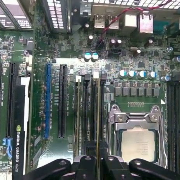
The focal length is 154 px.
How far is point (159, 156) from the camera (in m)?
0.20
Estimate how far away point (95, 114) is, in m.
0.19
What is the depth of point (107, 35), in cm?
20.3
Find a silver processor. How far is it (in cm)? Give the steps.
Pixel: (139, 144)
Opposite edges: (121, 145), (154, 143)
Apparent size = √((154 - 121)² + (145 - 143)²) = 33 px
Real size ≈ 4.4 cm
Distance from the camera = focal length × real size / apparent size = 154 × 4.4 / 33 = 20.5 cm
